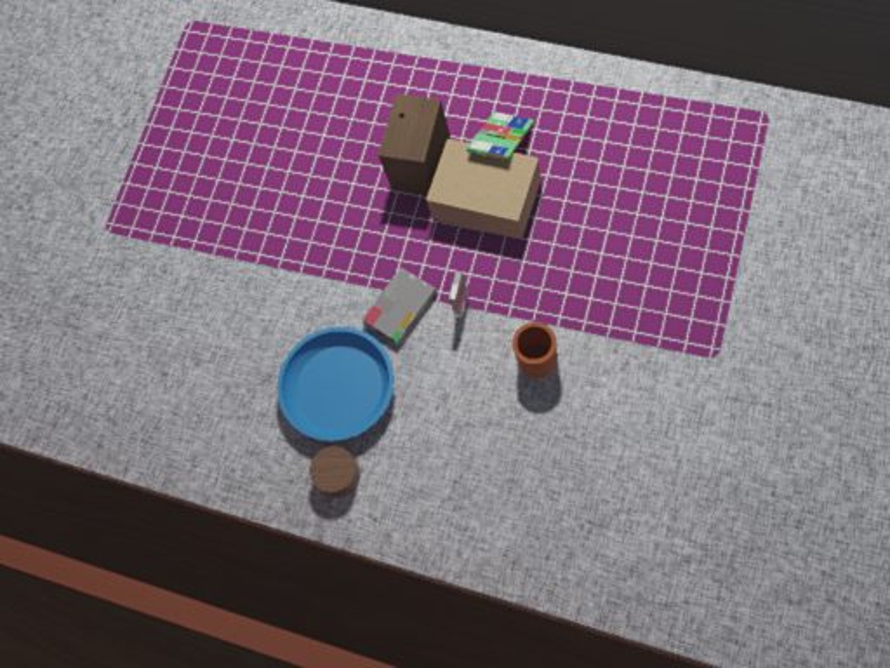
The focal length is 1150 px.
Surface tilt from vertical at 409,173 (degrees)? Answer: 0°
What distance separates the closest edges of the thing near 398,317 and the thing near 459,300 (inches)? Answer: 1.0 in
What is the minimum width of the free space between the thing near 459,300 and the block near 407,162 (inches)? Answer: 4.4 in
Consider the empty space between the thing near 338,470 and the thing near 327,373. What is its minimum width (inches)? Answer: 0.3 in
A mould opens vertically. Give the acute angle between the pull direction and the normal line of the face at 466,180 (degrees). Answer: 0°
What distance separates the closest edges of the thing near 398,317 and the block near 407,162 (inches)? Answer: 3.5 in
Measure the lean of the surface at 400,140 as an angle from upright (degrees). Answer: 90°
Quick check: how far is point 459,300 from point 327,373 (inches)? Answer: 6.0 in
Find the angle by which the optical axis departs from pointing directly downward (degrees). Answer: 22°
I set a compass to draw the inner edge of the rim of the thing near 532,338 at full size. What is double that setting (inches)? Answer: 1.3 in
